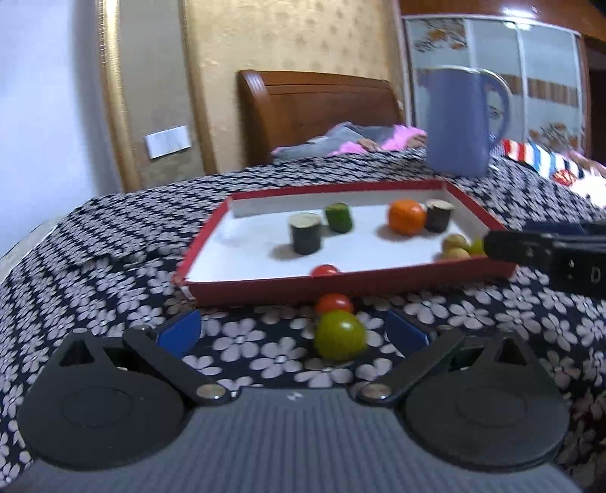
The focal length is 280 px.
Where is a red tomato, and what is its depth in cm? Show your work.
Pixel: (331, 302)
Edge pixels: (315, 304), (351, 302)
Apparent size = √((351 − 315)² + (304 − 302)²) = 36 px
Real size ≈ 2.6 cm
Distance from the camera = focal length × real size ÷ apparent size = 280 × 2.6 ÷ 36 = 20.2 cm
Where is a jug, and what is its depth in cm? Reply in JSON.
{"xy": [461, 142], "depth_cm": 46.5}
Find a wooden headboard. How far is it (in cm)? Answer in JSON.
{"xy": [287, 108], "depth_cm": 127.5}
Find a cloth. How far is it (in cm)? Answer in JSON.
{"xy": [99, 274], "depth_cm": 29.9}
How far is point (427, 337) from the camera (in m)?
0.09
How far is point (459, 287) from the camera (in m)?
0.22
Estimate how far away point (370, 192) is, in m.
0.37
